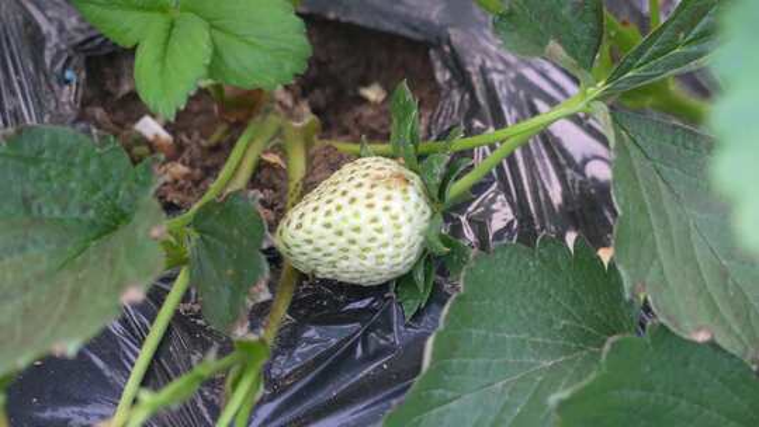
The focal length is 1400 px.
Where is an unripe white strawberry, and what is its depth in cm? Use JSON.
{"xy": [359, 224], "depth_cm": 31.1}
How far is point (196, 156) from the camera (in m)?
0.386
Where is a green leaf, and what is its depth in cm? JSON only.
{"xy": [226, 257], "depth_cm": 30.1}
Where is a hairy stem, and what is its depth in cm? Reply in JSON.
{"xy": [477, 139], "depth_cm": 32.3}
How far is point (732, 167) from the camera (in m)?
0.197
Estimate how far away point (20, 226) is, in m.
0.285
